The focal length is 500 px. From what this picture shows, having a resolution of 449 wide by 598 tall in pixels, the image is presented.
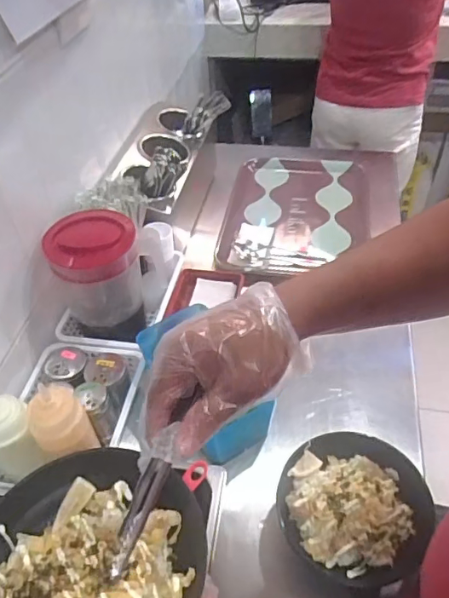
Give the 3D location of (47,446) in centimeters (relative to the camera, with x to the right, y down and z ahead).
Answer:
(-21.3, 17.8, 60.5)

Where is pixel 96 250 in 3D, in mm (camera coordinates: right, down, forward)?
(-188, -72, 741)

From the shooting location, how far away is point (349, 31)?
4.371 ft

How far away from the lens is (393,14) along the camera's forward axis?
4.255 ft

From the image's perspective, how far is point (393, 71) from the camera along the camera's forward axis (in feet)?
4.489

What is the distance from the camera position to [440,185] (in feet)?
6.929

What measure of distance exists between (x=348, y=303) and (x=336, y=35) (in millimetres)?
1227

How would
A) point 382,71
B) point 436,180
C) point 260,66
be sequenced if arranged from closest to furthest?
1. point 382,71
2. point 260,66
3. point 436,180

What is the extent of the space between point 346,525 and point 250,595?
0.558ft

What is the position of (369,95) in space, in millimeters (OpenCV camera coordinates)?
(408, -572, 1418)

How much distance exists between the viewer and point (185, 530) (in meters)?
0.408

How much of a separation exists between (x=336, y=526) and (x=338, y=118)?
4.119 ft

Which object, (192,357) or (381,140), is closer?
(192,357)

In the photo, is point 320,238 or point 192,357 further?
point 320,238

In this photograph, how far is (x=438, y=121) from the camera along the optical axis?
5.901ft

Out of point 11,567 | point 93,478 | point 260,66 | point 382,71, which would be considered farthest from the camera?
point 260,66

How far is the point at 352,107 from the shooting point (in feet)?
4.795

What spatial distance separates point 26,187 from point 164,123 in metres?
0.398

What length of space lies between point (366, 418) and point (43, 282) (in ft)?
2.969

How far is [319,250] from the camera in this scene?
1048 mm

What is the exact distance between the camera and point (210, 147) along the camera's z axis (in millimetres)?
1298

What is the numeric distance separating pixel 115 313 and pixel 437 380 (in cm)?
122.0

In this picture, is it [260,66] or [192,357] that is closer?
[192,357]
